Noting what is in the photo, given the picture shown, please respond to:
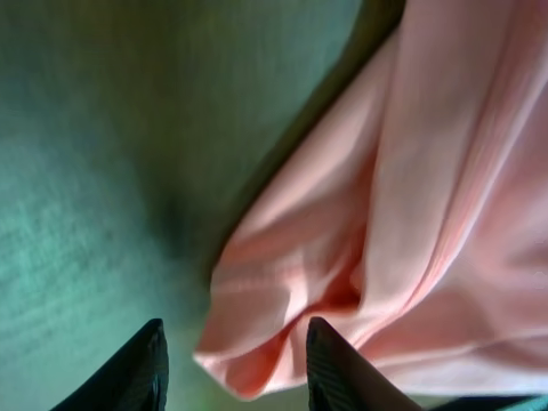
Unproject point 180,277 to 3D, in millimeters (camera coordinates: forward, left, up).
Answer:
(105, 27, -21)

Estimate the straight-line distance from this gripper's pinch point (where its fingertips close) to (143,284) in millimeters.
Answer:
30

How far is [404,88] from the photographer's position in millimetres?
80

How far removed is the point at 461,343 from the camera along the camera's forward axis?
0.15m

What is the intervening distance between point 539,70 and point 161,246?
93 millimetres

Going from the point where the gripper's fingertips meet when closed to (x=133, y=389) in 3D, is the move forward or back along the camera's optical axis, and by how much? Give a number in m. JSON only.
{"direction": "back", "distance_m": 0.030}

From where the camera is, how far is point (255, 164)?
8.3 cm

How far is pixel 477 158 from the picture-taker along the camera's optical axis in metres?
0.09

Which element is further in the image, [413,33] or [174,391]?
[174,391]

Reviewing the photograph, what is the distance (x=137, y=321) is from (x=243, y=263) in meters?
0.04

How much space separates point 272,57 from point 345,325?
9.1 centimetres

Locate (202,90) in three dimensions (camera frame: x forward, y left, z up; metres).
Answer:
(0.068, 0.013, 0.021)

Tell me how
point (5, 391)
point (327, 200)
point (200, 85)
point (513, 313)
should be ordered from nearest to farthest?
1. point (200, 85)
2. point (327, 200)
3. point (5, 391)
4. point (513, 313)

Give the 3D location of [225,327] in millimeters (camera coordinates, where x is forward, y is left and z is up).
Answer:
(110, 15, -37)

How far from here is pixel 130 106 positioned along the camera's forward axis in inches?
2.60

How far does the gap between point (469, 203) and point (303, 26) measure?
0.221 feet

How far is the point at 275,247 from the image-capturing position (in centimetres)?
10.1

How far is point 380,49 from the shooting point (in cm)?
7.5

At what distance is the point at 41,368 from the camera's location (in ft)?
0.38

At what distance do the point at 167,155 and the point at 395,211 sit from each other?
6.0 centimetres

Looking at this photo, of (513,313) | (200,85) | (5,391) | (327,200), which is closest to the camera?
(200,85)

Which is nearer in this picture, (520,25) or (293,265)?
(520,25)

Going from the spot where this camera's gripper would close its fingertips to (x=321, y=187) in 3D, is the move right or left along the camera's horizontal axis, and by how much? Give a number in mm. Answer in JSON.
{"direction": "right", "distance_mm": 21}

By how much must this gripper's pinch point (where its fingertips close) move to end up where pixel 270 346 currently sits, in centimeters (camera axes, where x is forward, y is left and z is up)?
(2.6, -0.8, -1.2)

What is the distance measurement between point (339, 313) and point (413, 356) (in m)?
0.05

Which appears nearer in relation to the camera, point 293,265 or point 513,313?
point 293,265

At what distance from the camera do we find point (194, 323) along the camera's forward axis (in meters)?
0.12
